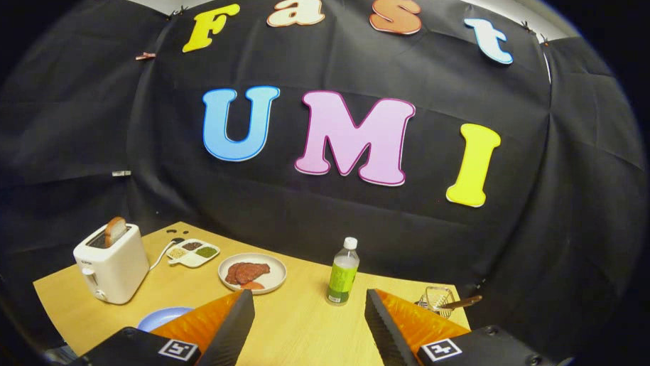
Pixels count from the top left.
Operator: Estimate depth: the surface at (216,116). Report lengths in inches. Digits only.
Robot: 31.5
Operator: Estimate depth: the surface at (327,147). Report lengths in inches. Digits only.
Robot: 29.2
Operator: Estimate depth: the surface at (465,100). Report lengths in inches. Digits only.
Robot: 24.6
Operator: Estimate depth: the surface at (175,143). Report lengths in inches. Digits only.
Robot: 34.0
Operator: Estimate depth: the surface at (499,251). Report lengths in inches. Digits only.
Robot: 26.6
Operator: Estimate depth: the surface at (322,220). Report lengths in inches. Digits only.
Robot: 30.8
